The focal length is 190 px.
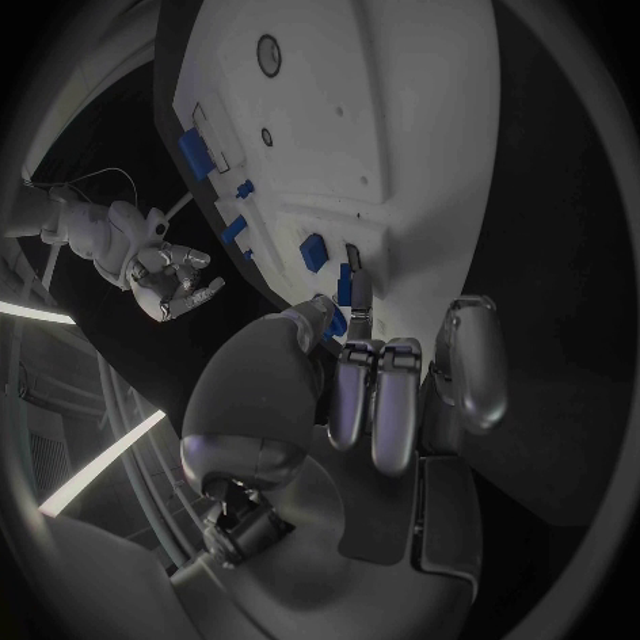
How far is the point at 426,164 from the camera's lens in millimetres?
63

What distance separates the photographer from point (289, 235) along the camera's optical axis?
0.181m

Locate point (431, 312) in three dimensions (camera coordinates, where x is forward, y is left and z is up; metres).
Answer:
(0.117, -0.080, 0.004)

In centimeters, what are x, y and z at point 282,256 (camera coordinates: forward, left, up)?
(25.1, 5.3, 7.1)

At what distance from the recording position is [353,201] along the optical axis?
0.109 m

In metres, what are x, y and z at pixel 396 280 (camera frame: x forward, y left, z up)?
(0.126, -0.056, 0.023)

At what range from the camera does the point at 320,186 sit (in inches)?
4.27

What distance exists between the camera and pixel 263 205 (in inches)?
7.74

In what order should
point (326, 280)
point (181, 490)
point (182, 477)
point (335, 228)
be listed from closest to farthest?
point (335, 228) → point (326, 280) → point (181, 490) → point (182, 477)

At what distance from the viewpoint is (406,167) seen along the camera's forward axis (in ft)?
0.233

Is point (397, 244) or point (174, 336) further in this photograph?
point (174, 336)

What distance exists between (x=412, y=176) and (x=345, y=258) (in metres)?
0.075

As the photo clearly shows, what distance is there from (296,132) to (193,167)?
20.1cm

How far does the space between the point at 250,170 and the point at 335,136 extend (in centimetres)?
13.3

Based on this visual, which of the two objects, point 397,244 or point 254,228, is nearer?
point 397,244

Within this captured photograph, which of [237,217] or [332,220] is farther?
[237,217]

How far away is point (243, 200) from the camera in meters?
0.204

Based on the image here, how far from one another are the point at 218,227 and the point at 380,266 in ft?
1.728

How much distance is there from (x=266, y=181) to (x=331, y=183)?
9.6 centimetres

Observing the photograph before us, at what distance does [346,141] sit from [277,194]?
0.353 feet

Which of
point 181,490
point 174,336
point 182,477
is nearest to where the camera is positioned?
point 174,336

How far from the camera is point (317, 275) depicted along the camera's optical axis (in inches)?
8.26

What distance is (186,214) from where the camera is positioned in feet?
3.251
